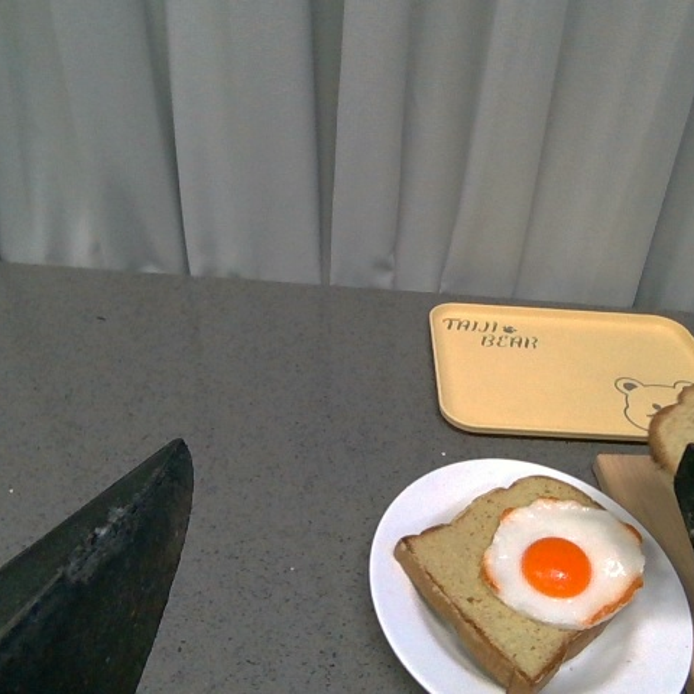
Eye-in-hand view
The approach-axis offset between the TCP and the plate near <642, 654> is 12.5 cm.
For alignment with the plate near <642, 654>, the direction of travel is right.
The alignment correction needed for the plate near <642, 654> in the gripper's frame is 14.7 cm right and 25.0 cm down.
